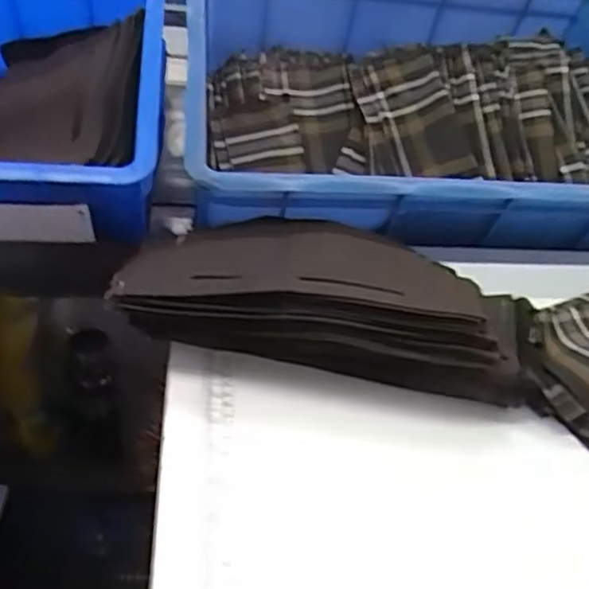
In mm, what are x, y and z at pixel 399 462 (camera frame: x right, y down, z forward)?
(72, 115, 431)

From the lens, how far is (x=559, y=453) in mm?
427

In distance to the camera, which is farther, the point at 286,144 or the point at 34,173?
the point at 286,144

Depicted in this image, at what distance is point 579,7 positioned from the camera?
2.821 feet

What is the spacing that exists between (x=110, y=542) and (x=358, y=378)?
0.74 metres

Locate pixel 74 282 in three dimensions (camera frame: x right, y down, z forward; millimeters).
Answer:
(-221, -12, 633)

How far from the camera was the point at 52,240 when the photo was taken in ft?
1.93

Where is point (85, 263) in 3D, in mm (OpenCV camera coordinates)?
(-202, -30, 608)

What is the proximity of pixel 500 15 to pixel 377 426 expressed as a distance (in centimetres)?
66.9

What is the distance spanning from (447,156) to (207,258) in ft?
1.00

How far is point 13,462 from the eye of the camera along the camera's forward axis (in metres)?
0.95

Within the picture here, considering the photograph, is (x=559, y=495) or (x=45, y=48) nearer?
(x=559, y=495)

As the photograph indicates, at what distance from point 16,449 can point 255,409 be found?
0.65 m

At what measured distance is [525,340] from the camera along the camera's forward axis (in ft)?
1.52

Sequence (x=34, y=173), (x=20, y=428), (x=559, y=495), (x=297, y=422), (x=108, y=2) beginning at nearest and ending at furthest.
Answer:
(x=559, y=495), (x=297, y=422), (x=34, y=173), (x=108, y=2), (x=20, y=428)

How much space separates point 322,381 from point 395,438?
66mm

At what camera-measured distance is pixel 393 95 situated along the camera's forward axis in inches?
27.94

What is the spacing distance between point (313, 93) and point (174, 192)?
0.21 m

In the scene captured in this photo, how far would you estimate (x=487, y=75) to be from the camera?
70.9cm

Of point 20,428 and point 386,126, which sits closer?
point 386,126

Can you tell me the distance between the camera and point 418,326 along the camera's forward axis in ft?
1.45

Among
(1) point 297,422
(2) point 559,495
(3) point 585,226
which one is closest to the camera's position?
(2) point 559,495

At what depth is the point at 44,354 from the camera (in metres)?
0.92
